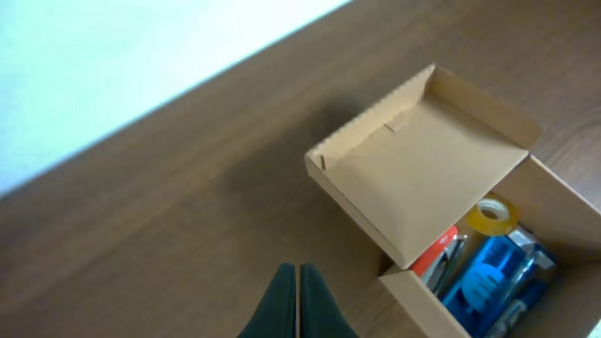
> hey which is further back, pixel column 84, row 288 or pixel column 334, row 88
Pixel column 334, row 88, by depth.
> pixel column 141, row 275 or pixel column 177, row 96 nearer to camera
Pixel column 141, row 275 is the nearer one.
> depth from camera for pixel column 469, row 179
31.3 cm, roughly.
